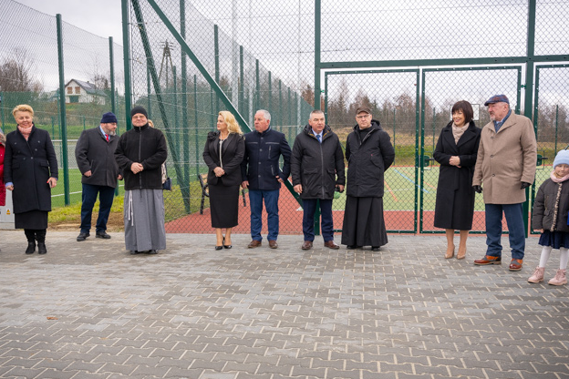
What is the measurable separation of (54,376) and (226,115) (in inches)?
198

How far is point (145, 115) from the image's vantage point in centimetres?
749

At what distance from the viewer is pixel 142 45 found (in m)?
9.90

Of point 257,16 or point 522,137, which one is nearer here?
point 522,137

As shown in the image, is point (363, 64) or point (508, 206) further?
point (363, 64)

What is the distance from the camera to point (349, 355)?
377 cm

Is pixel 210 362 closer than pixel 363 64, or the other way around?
pixel 210 362

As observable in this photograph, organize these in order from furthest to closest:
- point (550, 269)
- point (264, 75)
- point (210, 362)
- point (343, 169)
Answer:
1. point (264, 75)
2. point (343, 169)
3. point (550, 269)
4. point (210, 362)

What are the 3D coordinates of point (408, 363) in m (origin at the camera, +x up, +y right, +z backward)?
(-1.15, 0.82, -3.64)

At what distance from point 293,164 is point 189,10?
12.6 feet

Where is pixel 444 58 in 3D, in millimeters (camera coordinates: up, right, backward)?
(1999, 2446, -8584)

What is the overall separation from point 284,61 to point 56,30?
708cm

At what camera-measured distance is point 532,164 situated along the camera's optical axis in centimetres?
645

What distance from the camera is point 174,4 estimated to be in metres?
9.82

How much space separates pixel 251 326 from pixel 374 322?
39.8 inches

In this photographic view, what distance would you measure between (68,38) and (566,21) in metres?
11.0

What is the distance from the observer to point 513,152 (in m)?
6.52

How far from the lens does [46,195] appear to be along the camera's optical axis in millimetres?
7495

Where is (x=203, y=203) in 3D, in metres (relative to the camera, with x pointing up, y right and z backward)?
(-0.30, -1.72, -11.70)

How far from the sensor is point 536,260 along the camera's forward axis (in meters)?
6.96

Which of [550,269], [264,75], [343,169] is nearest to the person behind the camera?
[550,269]

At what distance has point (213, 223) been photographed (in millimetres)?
7818

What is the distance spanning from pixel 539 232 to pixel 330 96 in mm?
3958
